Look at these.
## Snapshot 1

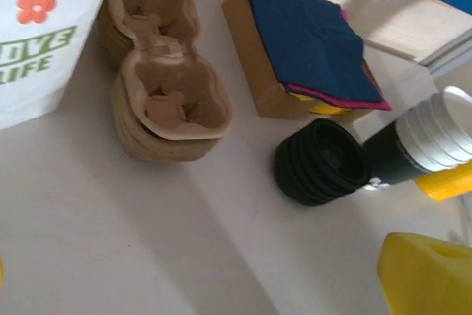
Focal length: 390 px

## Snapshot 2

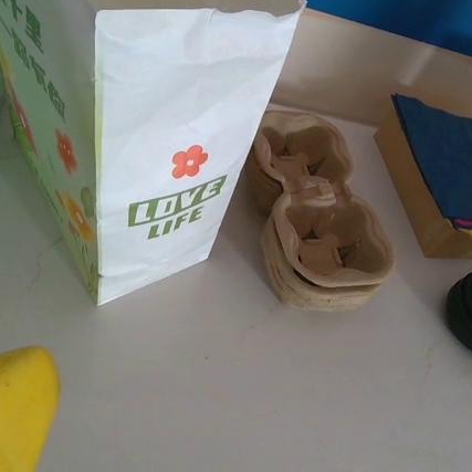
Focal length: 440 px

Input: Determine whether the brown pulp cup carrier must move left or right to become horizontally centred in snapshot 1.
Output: right
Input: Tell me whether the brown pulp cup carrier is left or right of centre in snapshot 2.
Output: right
